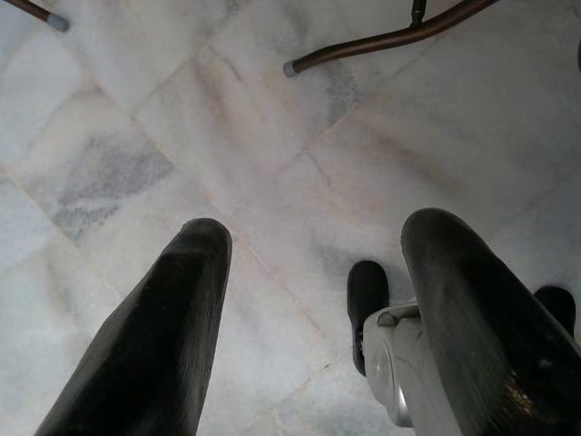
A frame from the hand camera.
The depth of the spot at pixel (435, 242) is 3.4 inches.
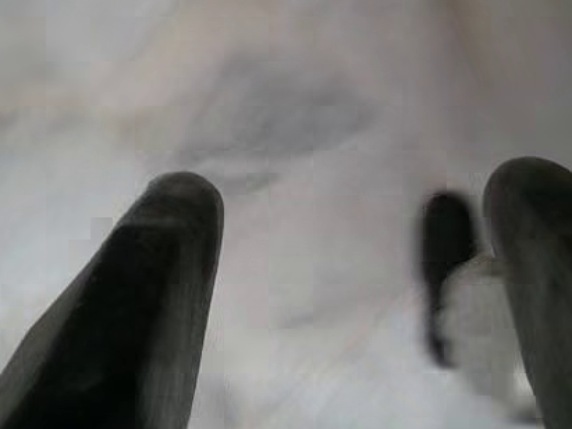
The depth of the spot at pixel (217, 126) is 25.1 inches.
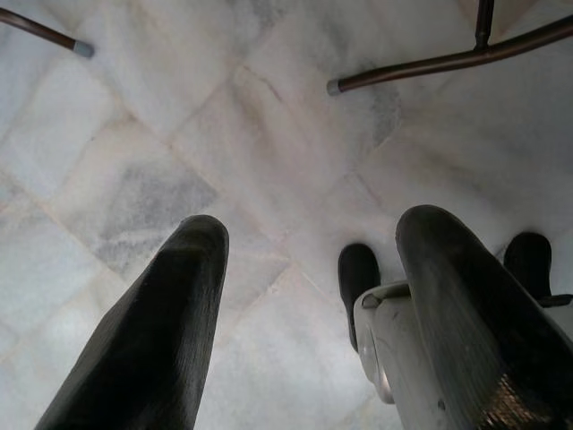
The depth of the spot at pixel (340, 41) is 24.5 inches.
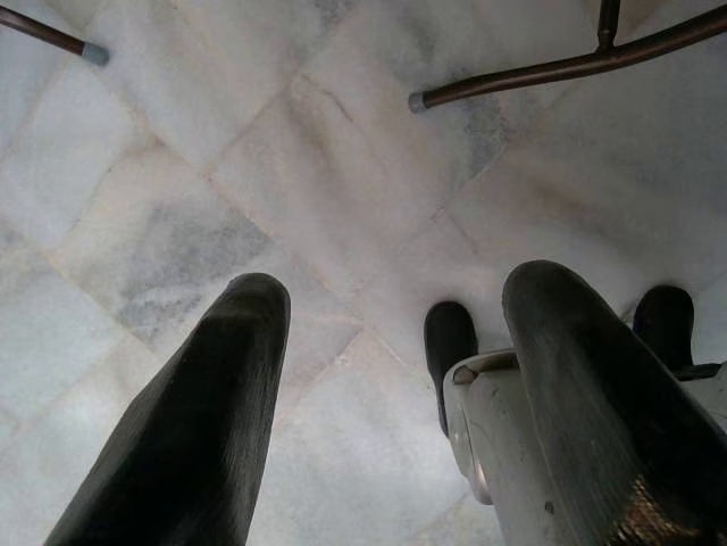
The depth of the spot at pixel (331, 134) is 24.9 inches.
